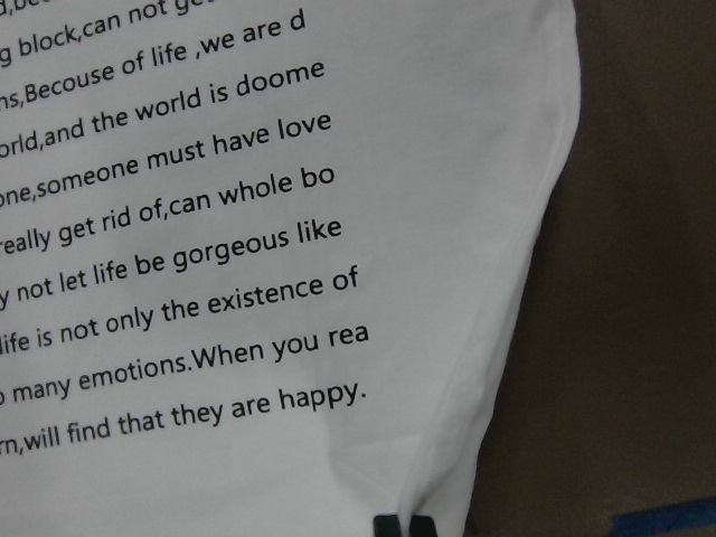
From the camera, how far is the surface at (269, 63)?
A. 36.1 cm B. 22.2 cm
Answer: B
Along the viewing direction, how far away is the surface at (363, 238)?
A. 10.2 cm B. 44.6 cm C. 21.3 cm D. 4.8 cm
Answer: C
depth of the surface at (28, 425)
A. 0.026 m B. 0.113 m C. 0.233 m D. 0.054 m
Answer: C
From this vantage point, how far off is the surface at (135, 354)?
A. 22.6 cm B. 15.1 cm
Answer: A
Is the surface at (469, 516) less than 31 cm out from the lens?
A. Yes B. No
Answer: A
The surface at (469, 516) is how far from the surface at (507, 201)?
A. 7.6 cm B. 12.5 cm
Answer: B
